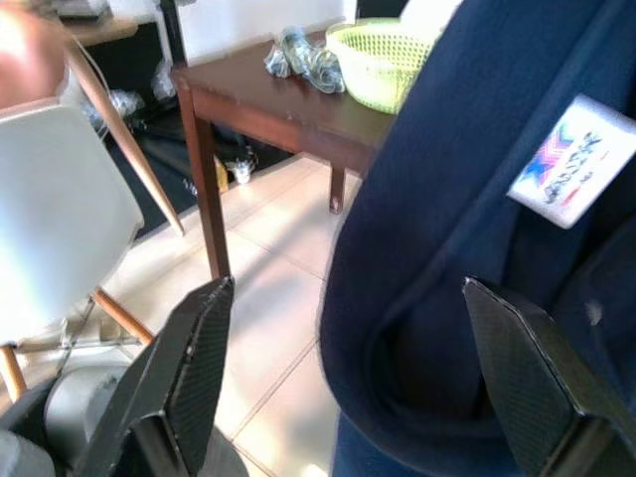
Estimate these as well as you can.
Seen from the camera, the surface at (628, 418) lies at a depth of 0.064 metres.
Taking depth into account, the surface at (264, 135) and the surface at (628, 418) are 0.701 metres apart.
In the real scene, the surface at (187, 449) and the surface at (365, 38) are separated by 0.812 metres, point to point.
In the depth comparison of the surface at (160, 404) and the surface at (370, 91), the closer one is the surface at (160, 404).
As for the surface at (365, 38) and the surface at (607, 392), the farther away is the surface at (365, 38).
